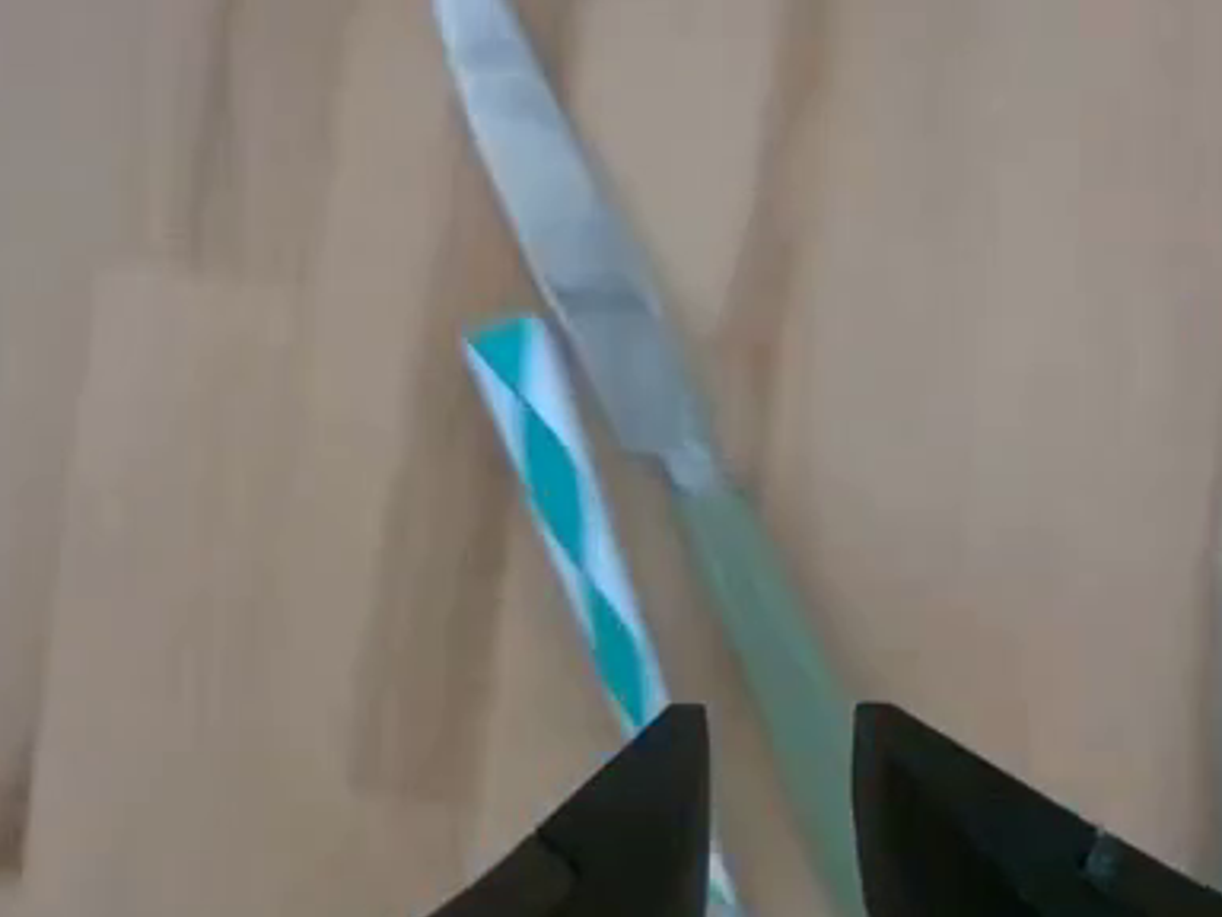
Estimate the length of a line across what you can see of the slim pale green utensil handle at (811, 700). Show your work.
Actual size ≈ 1.6 cm
Edges: (763, 719), (841, 689)
Size in the image = √((841 - 763)² + (719 - 689)²) = 84 px
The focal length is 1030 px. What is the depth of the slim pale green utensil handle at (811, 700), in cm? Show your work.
Distance from the camera = focal length · actual size / size in the image = 1030 · 1.6 / 84 = 19.6 cm
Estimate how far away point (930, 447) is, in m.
0.19
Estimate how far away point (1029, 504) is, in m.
0.19
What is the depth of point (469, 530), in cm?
20.2
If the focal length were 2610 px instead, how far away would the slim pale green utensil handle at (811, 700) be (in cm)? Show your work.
Distance from the camera = focal length · actual size / size in the image = 2610 · 1.6 / 84 = 49.7 cm
